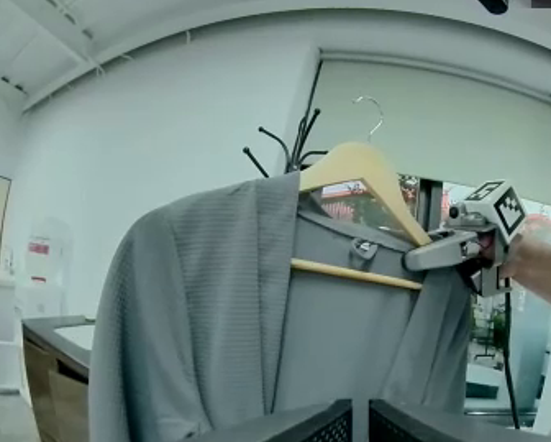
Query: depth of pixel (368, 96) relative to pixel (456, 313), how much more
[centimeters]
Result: Compared with pixel (456, 313), pixel (368, 96) is farther from the lens by 112.1cm.
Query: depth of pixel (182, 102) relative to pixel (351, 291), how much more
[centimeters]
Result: Compared with pixel (351, 291), pixel (182, 102) is farther from the lens by 135.1cm.
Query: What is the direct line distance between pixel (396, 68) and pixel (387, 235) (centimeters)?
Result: Pixel (396, 68) and pixel (387, 235) sit about 157.9cm from each other.
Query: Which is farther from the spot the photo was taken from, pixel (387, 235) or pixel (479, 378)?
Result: Given pixel (387, 235) and pixel (479, 378), the farther one from the lens is pixel (479, 378).
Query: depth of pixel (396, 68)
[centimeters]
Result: Judging by eye, pixel (396, 68) is 136.8cm from the camera.
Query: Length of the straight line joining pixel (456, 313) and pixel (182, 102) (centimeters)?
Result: The real-world distance between pixel (456, 313) and pixel (182, 102) is approximately 181.3cm.
